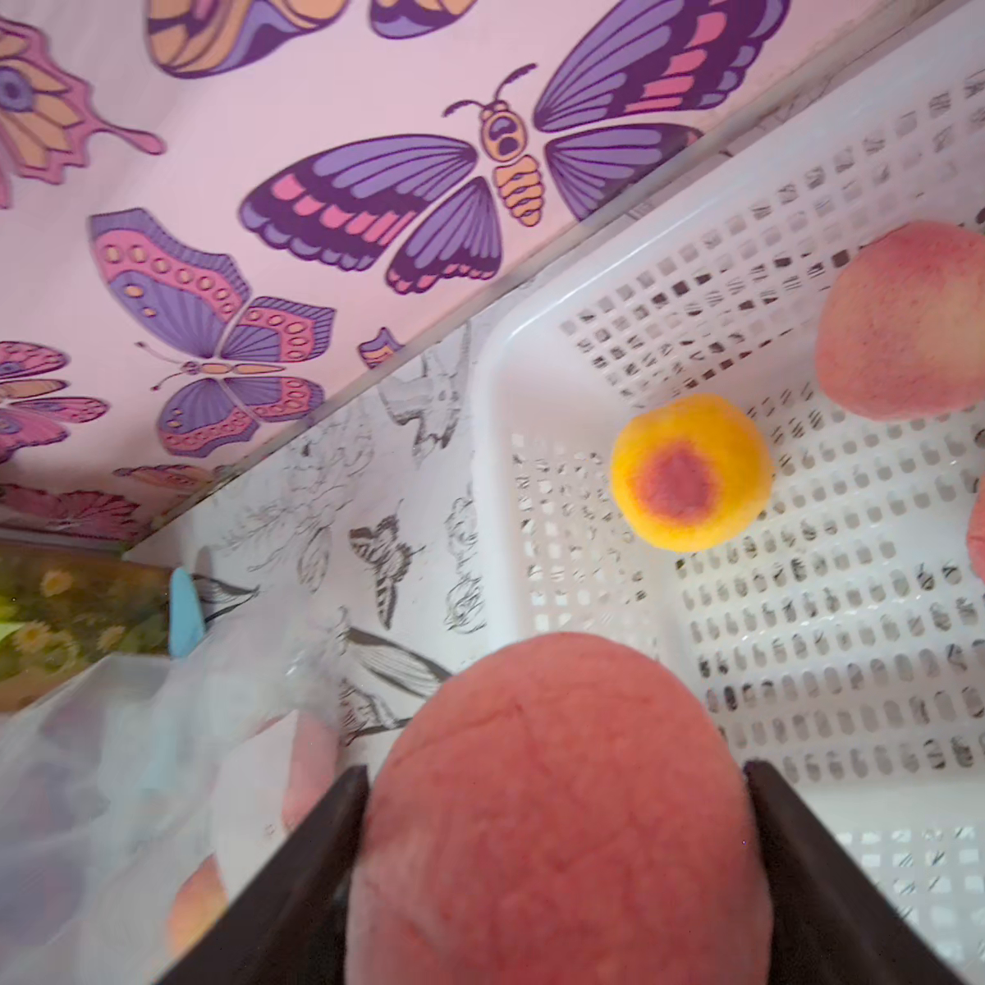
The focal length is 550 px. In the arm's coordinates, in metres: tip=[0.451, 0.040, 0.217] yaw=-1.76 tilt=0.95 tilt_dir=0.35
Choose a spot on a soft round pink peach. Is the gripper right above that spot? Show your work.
Soft round pink peach: pixel (562, 859)
Spot straight below the gripper: (560, 799)
Error right in the image ≈ 0.018 m
Error up in the image ≈ 0.000 m
Image right, in the arm's axes = (cos(yaw), sin(yaw)) = (cos(-1.76), sin(-1.76)) = (-0.188, -0.982)
Image up, in the arm's axes = (-sin(yaw), cos(yaw)) = (0.982, -0.188)
Move = error right × image right + error up × image up = 0.018 × (-0.188, -0.982) + 0.000 × (0.982, -0.188) = (-0.003, -0.018) m
New position = tip + move = (0.451, 0.040) + (-0.003, -0.018) = (0.448, 0.022) m
Distance to move = √((-0.003)² + (-0.018)²) = 0.018 m
Lined up (within 0.02 m)? 0.018 < 0.02, so yes
